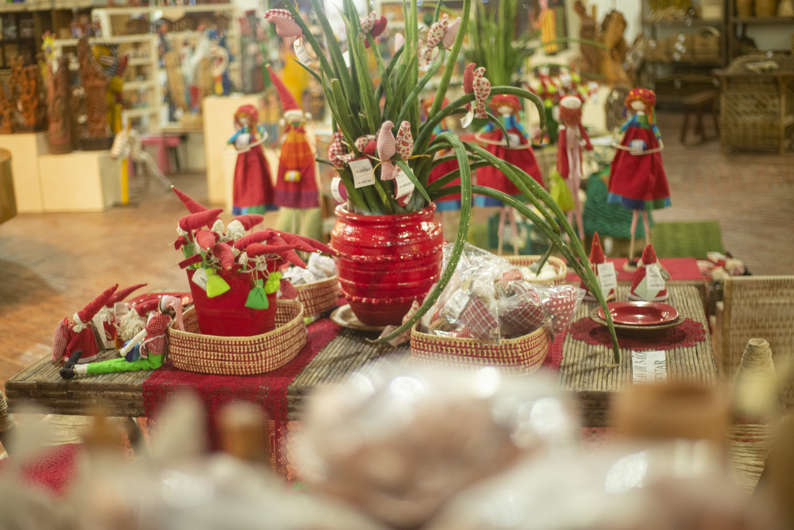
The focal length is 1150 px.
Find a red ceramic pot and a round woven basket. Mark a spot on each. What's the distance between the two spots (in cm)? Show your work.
Red ceramic pot: at (386, 262), depth ≈ 234.7 cm
Round woven basket: at (238, 346), depth ≈ 222.4 cm
Difference in the image plane ≈ 32.9 cm
Depth difference = 234.7 - 222.4 = 12.3 cm
Distance = √(difference in the image plane² + depth difference²) = √(32.9² + 12.3²) = 35.1 cm
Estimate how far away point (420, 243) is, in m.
2.356
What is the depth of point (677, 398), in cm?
114.3
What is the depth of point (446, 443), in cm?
116.2
